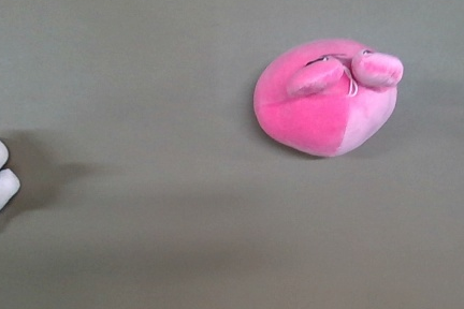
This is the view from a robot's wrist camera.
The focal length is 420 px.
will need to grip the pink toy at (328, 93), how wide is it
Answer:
0.169 m
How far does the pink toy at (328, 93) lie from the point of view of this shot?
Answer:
0.477 m
